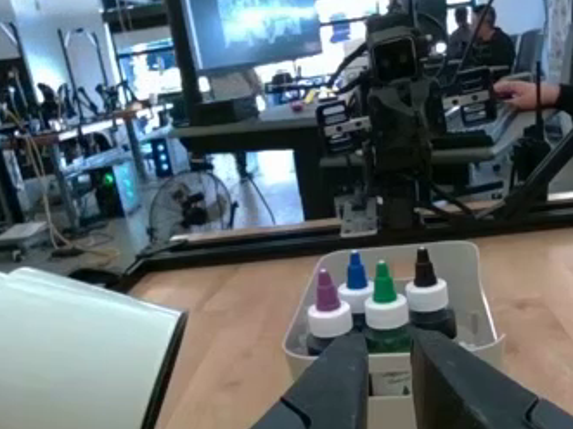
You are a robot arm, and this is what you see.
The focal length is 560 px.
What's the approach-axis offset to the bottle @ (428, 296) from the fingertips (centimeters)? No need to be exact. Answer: It's 24 cm.
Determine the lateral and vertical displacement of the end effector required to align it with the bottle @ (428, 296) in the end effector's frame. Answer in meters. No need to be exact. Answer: Shift 0.05 m right and 0.10 m down.
